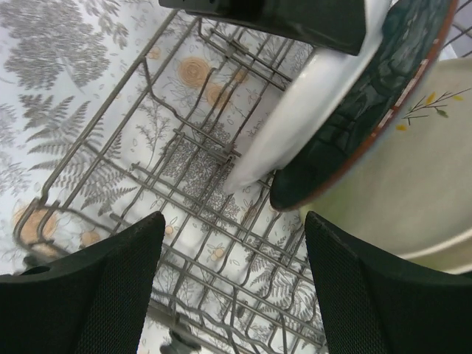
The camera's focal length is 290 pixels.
How much approach distance remains between the fingertips and the dark teal plate at (417, 25)? No need to be exact. -> Approximately 4 in.
left/right distance from the fingertips to the dark teal plate at (417, 25)
No need to be exact. -> Estimate: 4 in to the right.
